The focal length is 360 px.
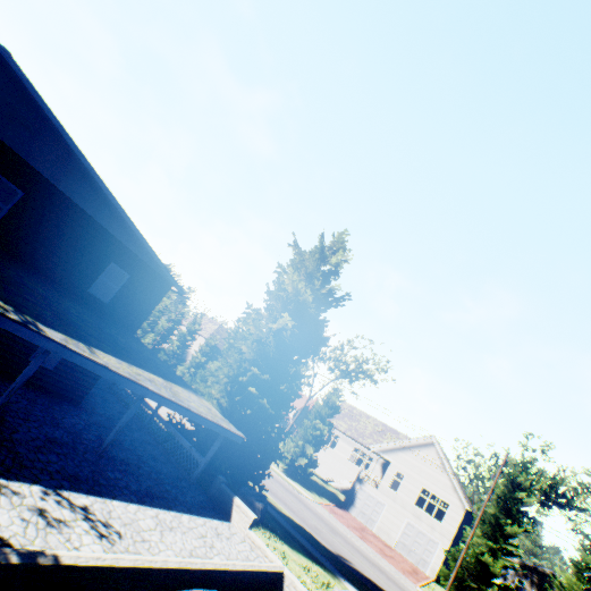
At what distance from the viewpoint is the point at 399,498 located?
36.4 metres

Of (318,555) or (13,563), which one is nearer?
(13,563)

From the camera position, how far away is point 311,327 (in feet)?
61.9

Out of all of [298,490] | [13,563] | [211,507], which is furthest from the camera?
[298,490]

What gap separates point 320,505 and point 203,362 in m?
26.6

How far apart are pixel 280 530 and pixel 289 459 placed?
2105 centimetres

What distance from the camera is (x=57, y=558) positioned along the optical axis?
650 centimetres

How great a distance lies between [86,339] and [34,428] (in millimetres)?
3282

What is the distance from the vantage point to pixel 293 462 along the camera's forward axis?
38.9m

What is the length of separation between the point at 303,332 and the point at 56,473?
12.0m

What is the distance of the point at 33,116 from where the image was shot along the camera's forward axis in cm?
1240

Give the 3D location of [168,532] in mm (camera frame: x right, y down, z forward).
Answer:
(-3901, 7271, 10756)

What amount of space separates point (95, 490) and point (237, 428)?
9.26 meters

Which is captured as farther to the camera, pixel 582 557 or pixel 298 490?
pixel 298 490

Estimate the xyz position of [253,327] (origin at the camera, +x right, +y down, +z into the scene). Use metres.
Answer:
(-2.21, 1.69, 18.68)

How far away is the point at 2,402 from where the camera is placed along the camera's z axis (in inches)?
392

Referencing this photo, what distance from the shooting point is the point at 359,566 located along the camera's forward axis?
857 inches

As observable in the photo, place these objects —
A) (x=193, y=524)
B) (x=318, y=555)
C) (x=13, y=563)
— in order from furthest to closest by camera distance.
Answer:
(x=318, y=555) → (x=193, y=524) → (x=13, y=563)

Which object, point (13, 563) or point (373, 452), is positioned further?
point (373, 452)

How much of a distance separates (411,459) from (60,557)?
37513 millimetres

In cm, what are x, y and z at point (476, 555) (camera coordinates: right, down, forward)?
(1372, 1980, 2764)

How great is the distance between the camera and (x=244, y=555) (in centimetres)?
1276

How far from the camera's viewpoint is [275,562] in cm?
1333
